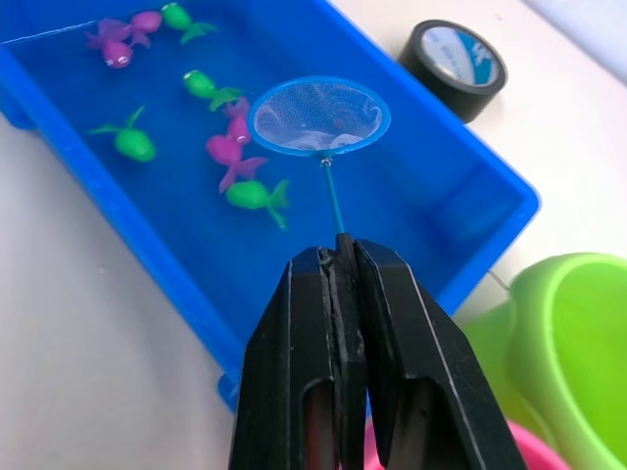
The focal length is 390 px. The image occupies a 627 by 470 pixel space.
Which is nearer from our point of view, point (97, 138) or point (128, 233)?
point (128, 233)

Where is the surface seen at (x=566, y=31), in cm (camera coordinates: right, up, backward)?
(33.8, 26.7, -50.0)

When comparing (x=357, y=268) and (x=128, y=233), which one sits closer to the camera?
(x=357, y=268)

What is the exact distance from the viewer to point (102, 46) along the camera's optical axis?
0.820 feet

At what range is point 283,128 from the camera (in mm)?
198

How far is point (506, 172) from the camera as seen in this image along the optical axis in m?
0.231

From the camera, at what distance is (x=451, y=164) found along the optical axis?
0.256 m

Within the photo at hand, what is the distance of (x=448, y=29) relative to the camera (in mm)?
360

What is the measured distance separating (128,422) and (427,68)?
1.081 feet

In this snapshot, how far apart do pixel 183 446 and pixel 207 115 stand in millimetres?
196

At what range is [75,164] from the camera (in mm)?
164

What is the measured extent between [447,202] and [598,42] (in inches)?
17.63

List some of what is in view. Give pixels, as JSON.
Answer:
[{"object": "small round net", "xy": [319, 116]}]

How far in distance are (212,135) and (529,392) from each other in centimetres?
22.3

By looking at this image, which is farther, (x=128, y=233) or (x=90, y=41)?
(x=90, y=41)

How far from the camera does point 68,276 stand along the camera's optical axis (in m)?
0.203

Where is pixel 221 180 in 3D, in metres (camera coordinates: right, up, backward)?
(-0.056, 0.032, -0.234)

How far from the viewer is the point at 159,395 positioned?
191 millimetres
